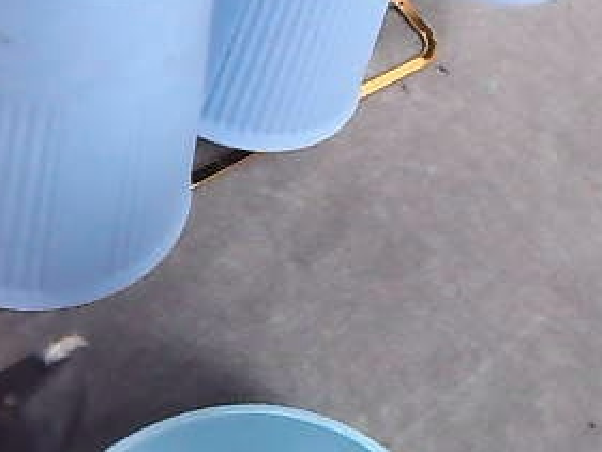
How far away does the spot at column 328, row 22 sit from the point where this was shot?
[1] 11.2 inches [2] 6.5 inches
[1] 11.2 inches

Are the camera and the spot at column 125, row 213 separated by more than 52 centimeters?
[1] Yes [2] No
[2] No

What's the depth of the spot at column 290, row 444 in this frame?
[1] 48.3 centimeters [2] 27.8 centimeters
[2] 27.8 centimeters

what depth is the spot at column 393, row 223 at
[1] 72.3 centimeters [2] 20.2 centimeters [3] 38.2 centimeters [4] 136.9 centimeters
[3] 38.2 centimeters

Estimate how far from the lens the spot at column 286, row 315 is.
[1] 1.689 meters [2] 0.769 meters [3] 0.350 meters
[3] 0.350 meters

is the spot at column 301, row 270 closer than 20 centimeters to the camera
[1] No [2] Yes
[1] No

